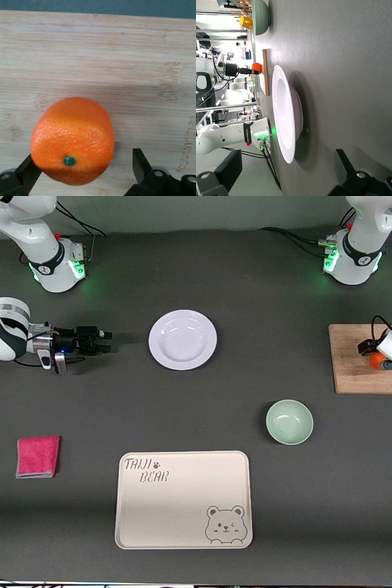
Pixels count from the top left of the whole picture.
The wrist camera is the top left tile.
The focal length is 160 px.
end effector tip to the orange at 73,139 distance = 6.7 cm.
